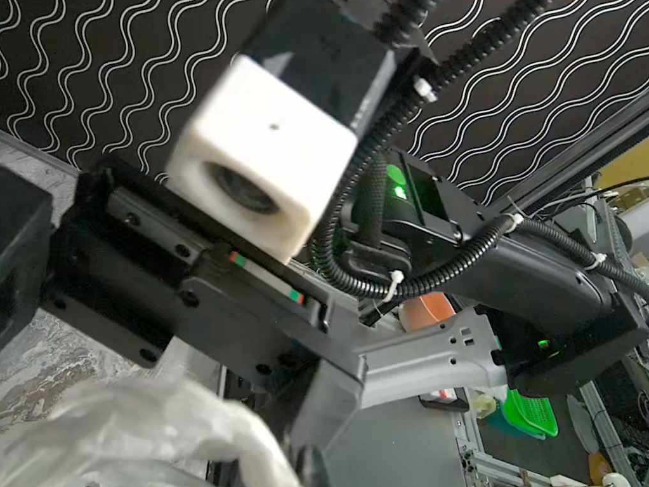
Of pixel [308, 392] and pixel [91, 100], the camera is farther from pixel [91, 100].
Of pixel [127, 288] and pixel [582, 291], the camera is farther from pixel [582, 291].
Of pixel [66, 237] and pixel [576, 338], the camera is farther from pixel [576, 338].
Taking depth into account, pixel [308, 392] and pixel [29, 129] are 631 mm apart.
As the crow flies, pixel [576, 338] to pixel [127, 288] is 347 mm.
